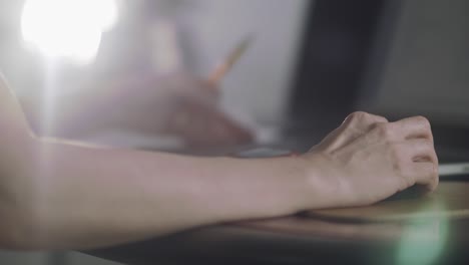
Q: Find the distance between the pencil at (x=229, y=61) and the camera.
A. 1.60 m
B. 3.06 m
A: A.
